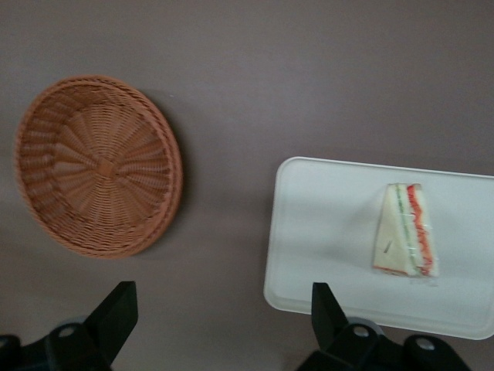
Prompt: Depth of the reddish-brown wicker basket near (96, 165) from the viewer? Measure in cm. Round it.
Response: About 51 centimeters from the camera.

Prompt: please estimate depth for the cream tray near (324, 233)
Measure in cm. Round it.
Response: It's 49 centimeters away.

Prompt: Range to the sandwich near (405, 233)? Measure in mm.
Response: Close to 455 millimeters.

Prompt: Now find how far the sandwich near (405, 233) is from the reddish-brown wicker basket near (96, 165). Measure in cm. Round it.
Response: Approximately 52 centimeters.

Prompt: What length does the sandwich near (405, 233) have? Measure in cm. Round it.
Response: About 14 centimeters, I think.

